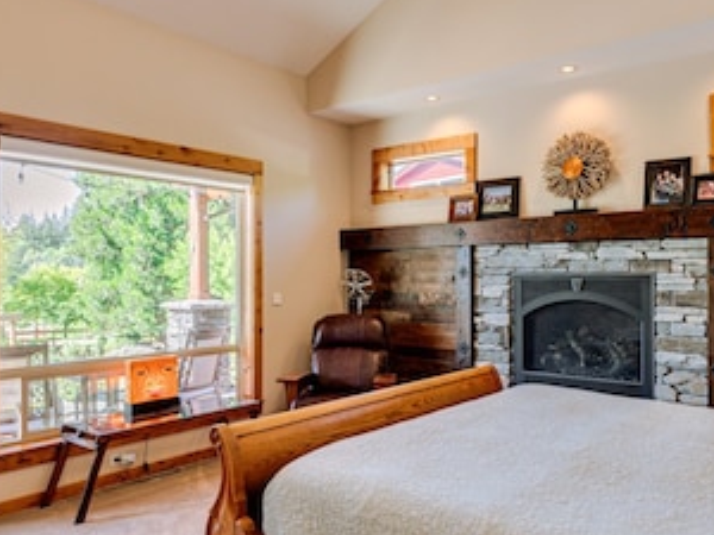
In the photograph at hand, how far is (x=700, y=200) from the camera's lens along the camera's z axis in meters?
4.10

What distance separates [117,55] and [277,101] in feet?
4.77

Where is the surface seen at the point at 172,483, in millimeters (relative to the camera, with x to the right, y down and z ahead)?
(-1222, 1439, 4254)

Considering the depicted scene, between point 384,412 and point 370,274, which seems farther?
point 370,274

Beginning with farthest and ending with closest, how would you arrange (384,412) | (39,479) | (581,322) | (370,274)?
(370,274)
(581,322)
(39,479)
(384,412)

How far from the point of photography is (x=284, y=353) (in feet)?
18.0

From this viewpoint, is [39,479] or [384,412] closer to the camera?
[384,412]

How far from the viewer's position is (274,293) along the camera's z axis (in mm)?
5369

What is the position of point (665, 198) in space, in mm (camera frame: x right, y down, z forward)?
(2067, -462, 4235)

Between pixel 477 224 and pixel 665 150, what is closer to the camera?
pixel 665 150

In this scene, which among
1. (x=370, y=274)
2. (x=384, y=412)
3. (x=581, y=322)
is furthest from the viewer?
(x=370, y=274)

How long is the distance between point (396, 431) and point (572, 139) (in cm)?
300

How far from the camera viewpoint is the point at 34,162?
3.97 meters

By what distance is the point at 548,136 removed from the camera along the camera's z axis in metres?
4.80

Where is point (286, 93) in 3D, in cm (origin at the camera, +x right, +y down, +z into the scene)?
(-60, -149, 547)

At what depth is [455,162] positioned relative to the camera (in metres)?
5.34

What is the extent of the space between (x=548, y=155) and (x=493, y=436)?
9.42ft

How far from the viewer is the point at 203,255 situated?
16.7ft

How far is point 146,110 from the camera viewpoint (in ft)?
14.5

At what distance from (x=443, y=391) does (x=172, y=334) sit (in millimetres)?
2447

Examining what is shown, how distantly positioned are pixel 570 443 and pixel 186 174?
3378 millimetres

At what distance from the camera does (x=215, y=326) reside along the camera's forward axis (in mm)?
5036

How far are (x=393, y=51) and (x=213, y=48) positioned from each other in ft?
4.60
